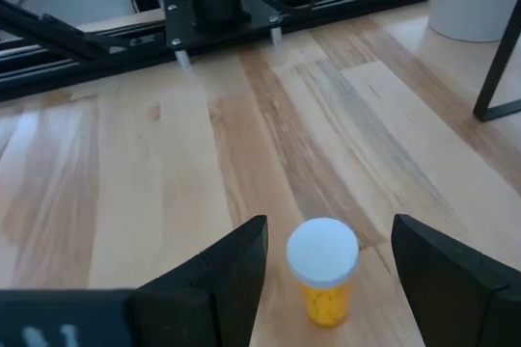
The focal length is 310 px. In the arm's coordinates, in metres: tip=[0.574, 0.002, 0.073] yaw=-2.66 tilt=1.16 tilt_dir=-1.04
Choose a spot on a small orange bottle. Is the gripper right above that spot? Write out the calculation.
Small orange bottle: at (321, 272)
Spot straight below the gripper: (332, 241)
Error right in the picture: about -0.004 m
Error up in the picture: about -0.012 m
Picture right, in the arm's axes = (cos(yaw), sin(yaw)) = (cos(-2.66), sin(-2.66)) = (-0.886, -0.463)
Picture up, in the arm's axes = (-sin(yaw), cos(yaw)) = (0.463, -0.886)
Move = error right * picture right + error up * picture up = -0.004 * (-0.886, -0.463) + (-0.012) * (0.463, -0.886) = (-0.002, 0.012) m
Goal = tip + move = (0.574, 0.002) + (-0.002, 0.012) = (0.572, 0.014) m
Length of the move = sqrt((-0.002)^2 + 0.012^2) = 0.012 m
Lined up (within 0.02 m)? 0.012 < 0.02, so yes
